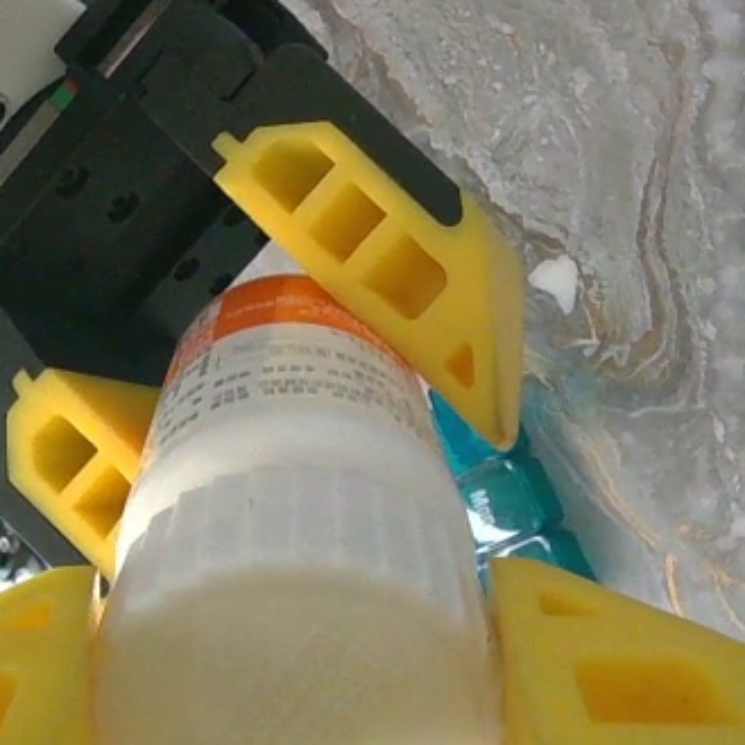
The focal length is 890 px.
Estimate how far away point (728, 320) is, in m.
0.30
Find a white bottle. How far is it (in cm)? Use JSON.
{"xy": [295, 669], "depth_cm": 7.5}
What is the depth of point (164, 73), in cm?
14.3
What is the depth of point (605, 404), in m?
0.32
